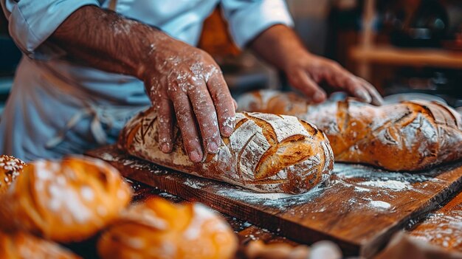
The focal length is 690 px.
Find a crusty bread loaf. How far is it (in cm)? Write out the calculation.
Pixel: (243, 152)
Edges: (119, 142), (332, 161)
Apparent size = √((332 − 119)² + (161 − 142)²) = 214 px
True size ≈ 27.0 cm
Depth = focal length × true size / apparent size = 690 × 27.0 / 214 = 87.1 cm
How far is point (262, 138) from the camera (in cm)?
87.7
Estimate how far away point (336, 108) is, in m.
1.046
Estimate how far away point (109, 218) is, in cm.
63.9
